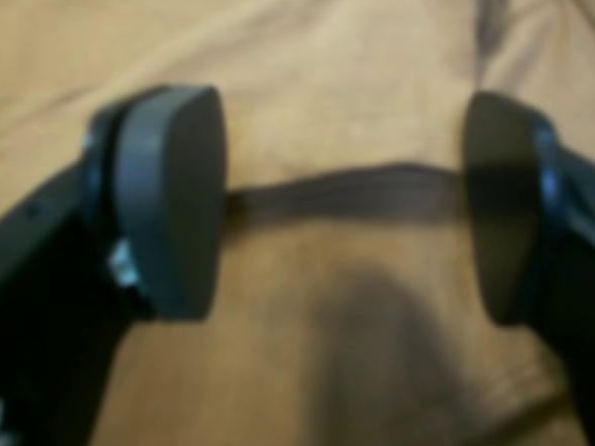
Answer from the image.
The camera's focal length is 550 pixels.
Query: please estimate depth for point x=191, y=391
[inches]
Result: 6.1
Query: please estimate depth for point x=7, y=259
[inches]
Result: 2.8
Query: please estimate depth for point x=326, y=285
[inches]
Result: 5.8
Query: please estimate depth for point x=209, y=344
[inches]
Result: 6.1
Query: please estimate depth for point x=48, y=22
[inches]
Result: 8.1
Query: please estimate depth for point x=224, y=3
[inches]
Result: 7.1
